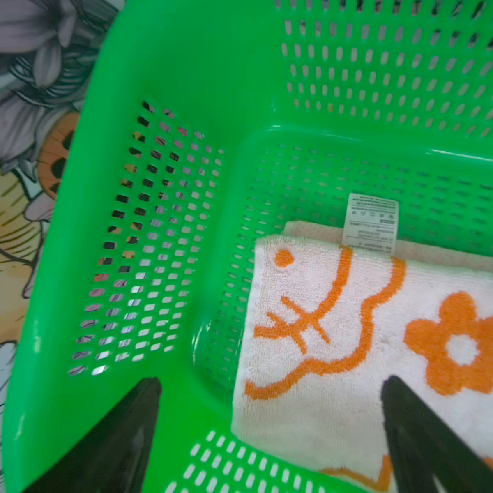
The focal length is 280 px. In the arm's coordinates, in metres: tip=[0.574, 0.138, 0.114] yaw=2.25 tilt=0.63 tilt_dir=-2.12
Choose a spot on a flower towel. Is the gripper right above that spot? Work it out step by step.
Flower towel: pixel (484, 341)
Going straight down, the gripper lands at: (297, 345)
Gap right in the image ≈ 0.100 m
Gap up in the image ≈ 0.006 m
Image right, in the arm's axes = (cos(yaw), sin(yaw)) = (cos(2.25), sin(2.25)) = (-0.628, 0.778)
Image up, in the arm's axes = (-sin(yaw), cos(yaw)) = (-0.778, -0.628)
Move = gap right × image right + gap up × image up = 0.100 × (-0.628, 0.778) + 0.006 × (-0.778, -0.628) = (-0.067, 0.074) m
Goal = tip + move = (0.574, 0.138) + (-0.067, 0.074) = (0.507, 0.212) m
Length of the move = √((-0.067)² + 0.074²) = 0.100 m
Lined up (within 0.02 m)? 0.100 ≥ 0.02, so no
